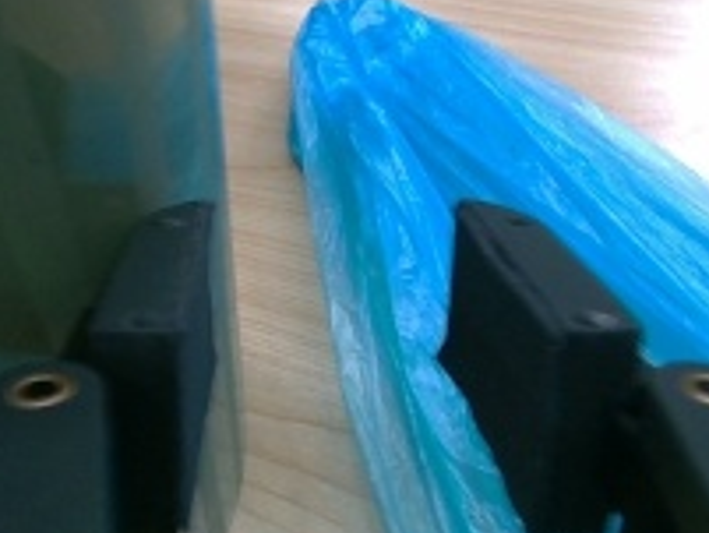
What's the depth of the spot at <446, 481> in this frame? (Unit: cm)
About 18.4 cm

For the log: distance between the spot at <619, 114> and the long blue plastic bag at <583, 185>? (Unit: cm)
About 6.8 cm

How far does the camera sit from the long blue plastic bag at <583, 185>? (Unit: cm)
About 23.8 cm

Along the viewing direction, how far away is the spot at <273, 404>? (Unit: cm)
About 21.1 cm

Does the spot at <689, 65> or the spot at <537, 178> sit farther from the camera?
The spot at <689, 65>

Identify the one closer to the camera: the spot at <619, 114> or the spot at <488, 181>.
The spot at <488, 181>

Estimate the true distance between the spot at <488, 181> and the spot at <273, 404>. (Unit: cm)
About 9.5 cm

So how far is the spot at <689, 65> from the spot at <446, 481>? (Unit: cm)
About 21.2 cm

